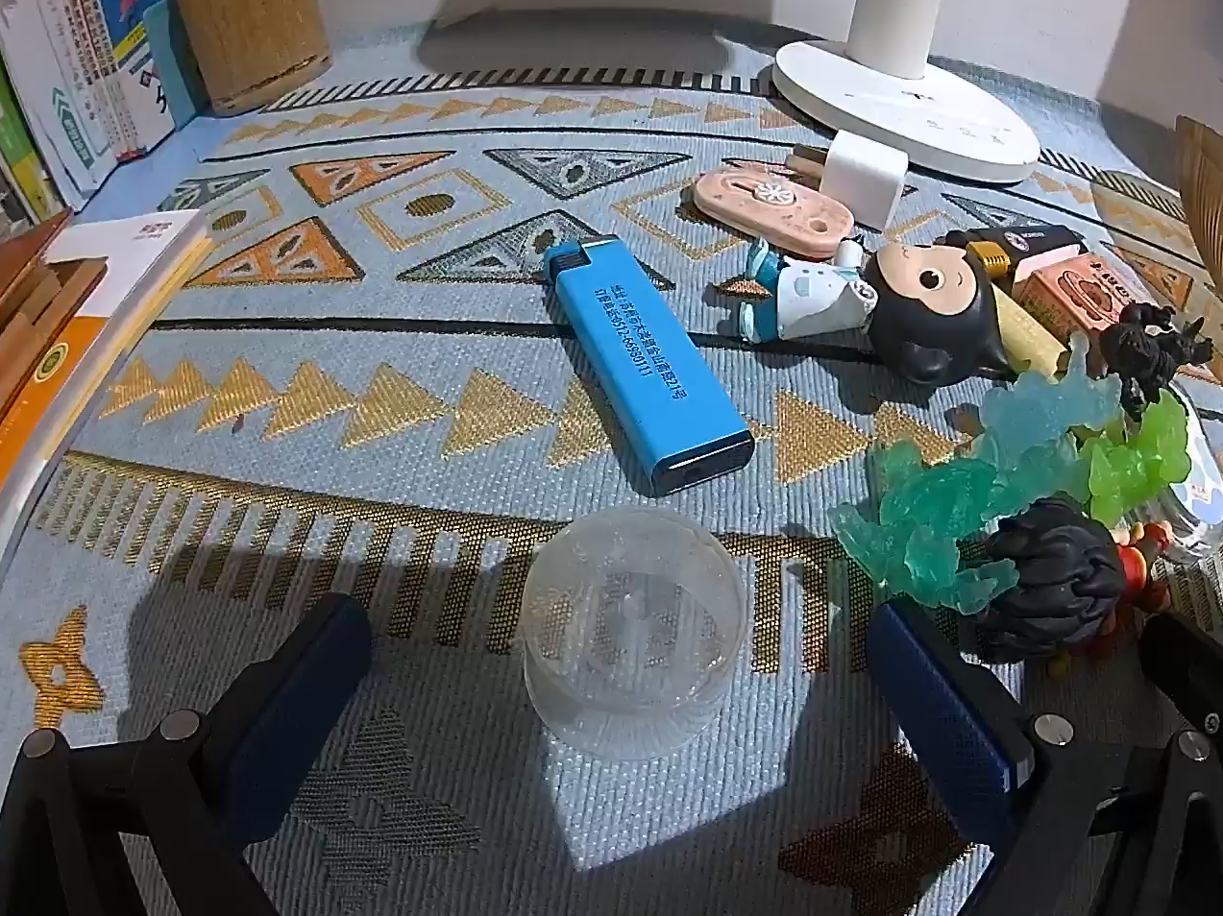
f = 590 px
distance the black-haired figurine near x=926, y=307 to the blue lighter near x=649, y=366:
6.9 cm
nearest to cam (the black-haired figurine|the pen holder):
The black-haired figurine
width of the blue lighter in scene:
2.5 cm
